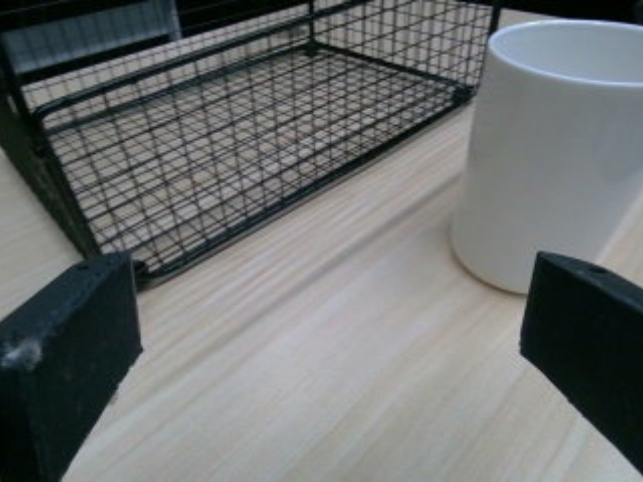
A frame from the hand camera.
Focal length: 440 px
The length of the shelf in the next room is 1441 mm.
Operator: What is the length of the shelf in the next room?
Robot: 1441 mm
Operator: Looking at this photo, is the spot at pixel column 91, row 177 farther from the camera than the spot at pixel column 619, row 165?
Robot: yes
Operator: Which is nearer to us in this shot, the cup located at column 571, row 151 or the spot at pixel column 143, row 117?
Robot: cup located at column 571, row 151
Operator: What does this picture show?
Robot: A white cup and a black wire mesh basket sit on a pale wooden surface, with two dark gripper fingers in the foreground.
Operator: From the camera's point of view, is the spot at pixel column 573, row 209 more than 100 millimetres away?
Robot: yes
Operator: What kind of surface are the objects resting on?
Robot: They are on a light, wood-grained surface.
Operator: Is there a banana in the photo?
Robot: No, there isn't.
Operator: Tell me the distance from the viewpoint to the spot at pixel column 288, row 151. Measure in millimeters.
Robot: 301
